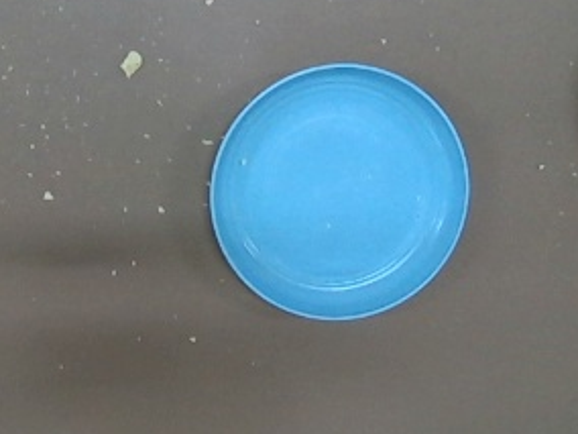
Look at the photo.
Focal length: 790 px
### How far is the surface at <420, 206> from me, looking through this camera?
~641mm.

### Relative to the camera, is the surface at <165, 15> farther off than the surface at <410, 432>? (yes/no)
No.

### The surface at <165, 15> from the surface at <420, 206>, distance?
~248mm.

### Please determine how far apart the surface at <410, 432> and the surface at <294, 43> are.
~338mm.

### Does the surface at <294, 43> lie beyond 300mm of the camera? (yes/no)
Yes.

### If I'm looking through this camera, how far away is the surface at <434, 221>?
~641mm.

